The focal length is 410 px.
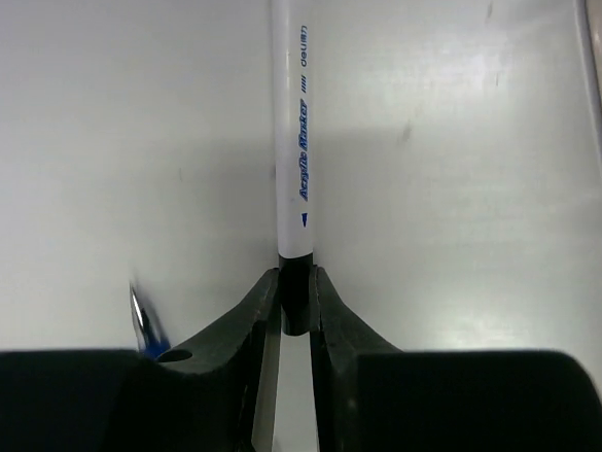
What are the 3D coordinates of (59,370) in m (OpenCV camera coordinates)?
(-0.020, 0.012, 0.034)

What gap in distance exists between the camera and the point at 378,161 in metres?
0.142

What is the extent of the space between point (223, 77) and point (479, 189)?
98mm

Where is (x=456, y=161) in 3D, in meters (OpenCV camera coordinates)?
(0.054, -0.022, 0.139)

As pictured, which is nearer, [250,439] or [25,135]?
[250,439]

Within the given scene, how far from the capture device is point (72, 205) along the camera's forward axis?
0.161 m

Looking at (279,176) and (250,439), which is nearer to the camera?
(250,439)

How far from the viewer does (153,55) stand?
145mm

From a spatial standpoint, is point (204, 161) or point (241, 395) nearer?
point (241, 395)

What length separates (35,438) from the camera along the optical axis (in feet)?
0.100

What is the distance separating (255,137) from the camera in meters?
0.146

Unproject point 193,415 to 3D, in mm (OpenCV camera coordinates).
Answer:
(-13, 23, 50)

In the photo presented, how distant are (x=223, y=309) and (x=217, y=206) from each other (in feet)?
0.135

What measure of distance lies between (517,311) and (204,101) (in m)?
0.137

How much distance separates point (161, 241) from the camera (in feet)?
0.523

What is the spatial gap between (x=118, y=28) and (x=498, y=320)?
17.4 centimetres

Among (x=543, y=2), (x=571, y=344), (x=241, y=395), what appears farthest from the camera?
(x=571, y=344)

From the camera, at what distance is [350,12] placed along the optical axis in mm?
133

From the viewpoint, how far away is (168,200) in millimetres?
155

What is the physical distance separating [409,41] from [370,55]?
0.013 m

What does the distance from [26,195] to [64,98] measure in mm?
42

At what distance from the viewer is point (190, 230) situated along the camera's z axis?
15.7 cm

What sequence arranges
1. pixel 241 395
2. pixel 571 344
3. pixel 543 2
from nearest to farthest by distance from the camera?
pixel 241 395, pixel 543 2, pixel 571 344
